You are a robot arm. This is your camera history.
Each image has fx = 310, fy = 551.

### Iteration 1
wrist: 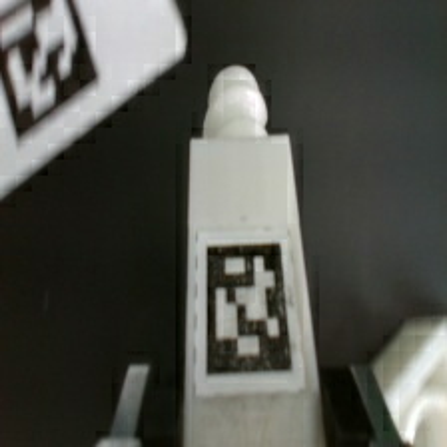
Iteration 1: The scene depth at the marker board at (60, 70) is 7.0 in.
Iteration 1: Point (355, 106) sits 7.6 in from the camera.

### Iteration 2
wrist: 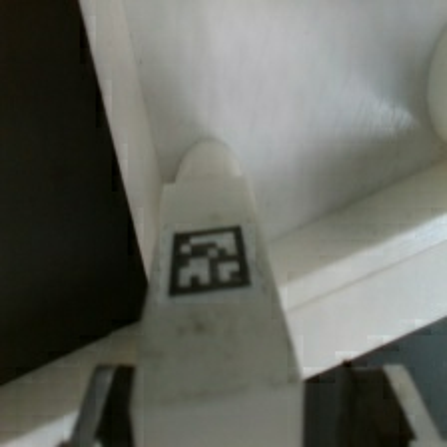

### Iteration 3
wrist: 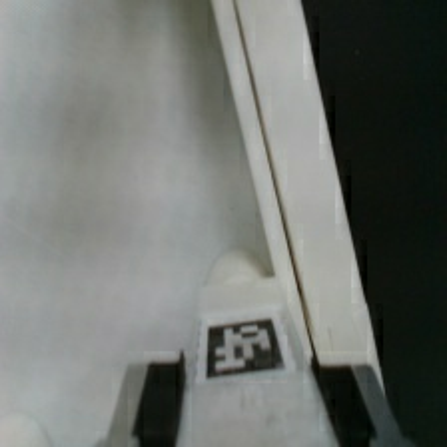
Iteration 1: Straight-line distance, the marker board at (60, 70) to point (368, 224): 7.2 in.
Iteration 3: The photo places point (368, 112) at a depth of 5.5 in.
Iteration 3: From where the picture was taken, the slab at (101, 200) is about 5.7 in away.
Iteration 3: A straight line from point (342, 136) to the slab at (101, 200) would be 4.3 in long.
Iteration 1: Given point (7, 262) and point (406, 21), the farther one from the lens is point (406, 21).
